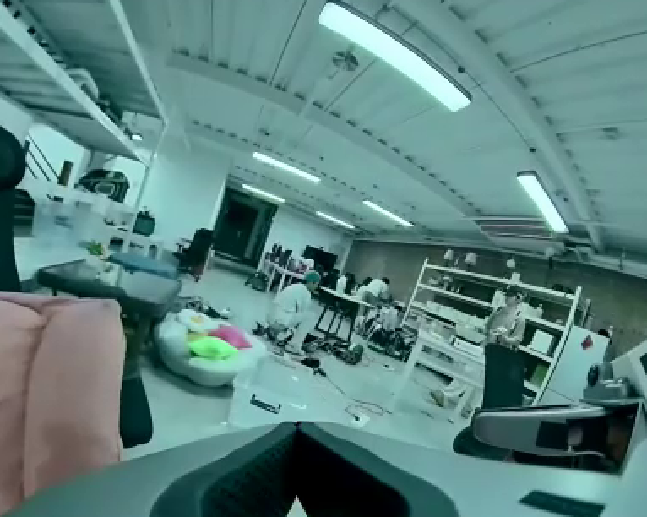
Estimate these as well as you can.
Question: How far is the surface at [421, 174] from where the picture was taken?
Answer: 368.8 cm

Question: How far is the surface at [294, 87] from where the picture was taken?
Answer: 276.4 cm

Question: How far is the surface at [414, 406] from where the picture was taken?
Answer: 240.8 cm

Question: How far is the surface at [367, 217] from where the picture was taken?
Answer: 562.7 cm

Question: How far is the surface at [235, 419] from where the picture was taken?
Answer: 124.1 cm

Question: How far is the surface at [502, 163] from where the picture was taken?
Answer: 269.6 cm

